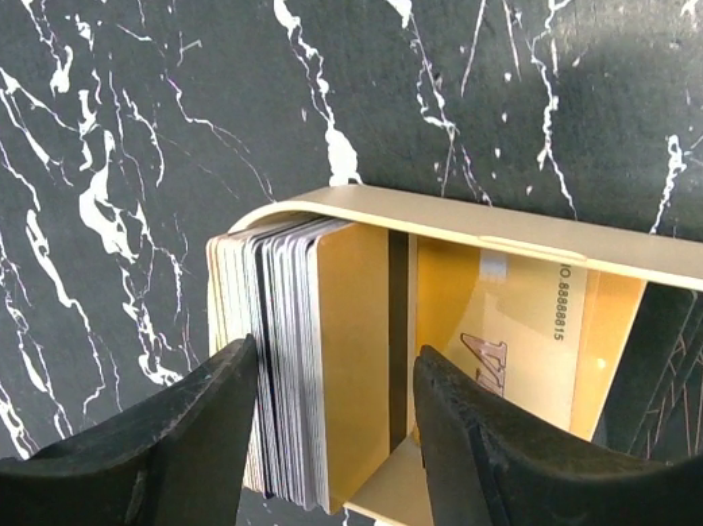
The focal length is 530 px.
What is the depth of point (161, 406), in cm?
9.5
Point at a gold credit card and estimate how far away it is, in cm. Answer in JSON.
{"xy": [501, 313], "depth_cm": 16.4}
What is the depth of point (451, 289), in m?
0.171
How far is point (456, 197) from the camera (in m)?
0.171
